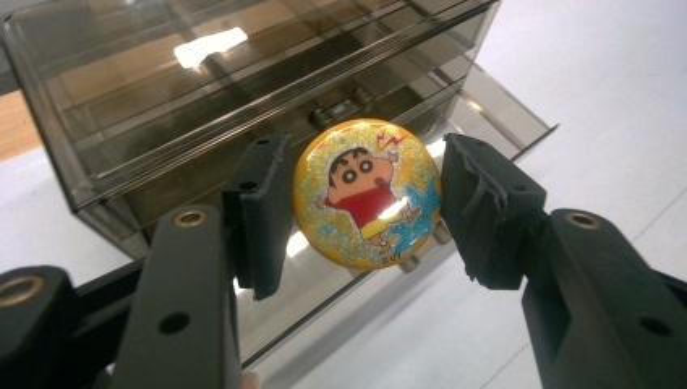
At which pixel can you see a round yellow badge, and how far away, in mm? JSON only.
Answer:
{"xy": [368, 193], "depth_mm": 92}

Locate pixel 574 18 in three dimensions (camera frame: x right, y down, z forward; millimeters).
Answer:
(246, -188, 372)

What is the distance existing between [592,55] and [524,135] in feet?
0.659

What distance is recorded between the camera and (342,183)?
0.093m

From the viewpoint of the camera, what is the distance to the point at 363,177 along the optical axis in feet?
0.305

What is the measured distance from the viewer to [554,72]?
32.6 centimetres

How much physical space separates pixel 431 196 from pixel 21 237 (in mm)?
258

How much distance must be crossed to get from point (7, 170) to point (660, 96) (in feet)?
1.742

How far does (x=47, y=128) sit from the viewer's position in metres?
0.138

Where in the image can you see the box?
[243,89]

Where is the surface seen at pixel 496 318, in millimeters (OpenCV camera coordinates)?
(92, 75, 211)

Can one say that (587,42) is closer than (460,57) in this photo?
No

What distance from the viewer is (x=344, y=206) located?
92 millimetres

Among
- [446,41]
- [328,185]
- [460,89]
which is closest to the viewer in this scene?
[328,185]

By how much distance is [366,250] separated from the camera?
0.091 metres

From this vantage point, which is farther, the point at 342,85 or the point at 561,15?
the point at 561,15

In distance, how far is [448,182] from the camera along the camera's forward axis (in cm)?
9.9

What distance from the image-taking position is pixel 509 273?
80mm

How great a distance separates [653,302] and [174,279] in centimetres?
7.5
